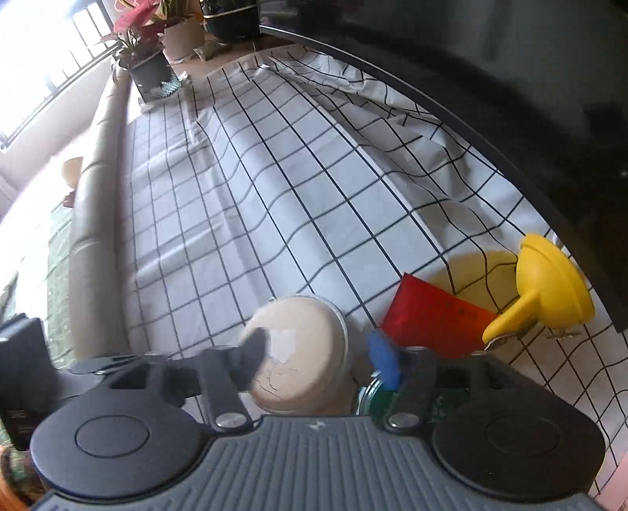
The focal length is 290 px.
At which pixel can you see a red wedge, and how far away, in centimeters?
[436, 326], 22.3 centimeters

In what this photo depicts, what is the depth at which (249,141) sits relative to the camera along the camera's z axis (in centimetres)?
34.5

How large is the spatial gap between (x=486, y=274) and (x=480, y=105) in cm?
15.1

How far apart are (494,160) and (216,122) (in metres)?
0.39

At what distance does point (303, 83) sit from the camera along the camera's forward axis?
0.38 metres

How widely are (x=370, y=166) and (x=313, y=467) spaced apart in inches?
10.85

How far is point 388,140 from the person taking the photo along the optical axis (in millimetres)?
318

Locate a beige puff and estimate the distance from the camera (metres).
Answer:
[302,349], 0.215 metres

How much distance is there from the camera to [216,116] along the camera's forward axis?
0.39m

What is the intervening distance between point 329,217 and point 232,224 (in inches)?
4.95

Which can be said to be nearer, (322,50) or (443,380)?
(443,380)

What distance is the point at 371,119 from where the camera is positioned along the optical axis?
0.33m

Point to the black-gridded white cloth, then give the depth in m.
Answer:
(243, 204), 0.339 m

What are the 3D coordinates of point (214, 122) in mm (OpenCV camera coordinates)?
(-165, -221, 396)

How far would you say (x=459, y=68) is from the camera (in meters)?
0.19

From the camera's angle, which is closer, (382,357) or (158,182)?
(382,357)

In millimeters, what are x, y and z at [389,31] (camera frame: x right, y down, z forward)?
(73, -243, 227)

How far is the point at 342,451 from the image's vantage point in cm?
4.5

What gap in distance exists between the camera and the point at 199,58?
61.9 cm

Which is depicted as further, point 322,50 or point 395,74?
point 322,50
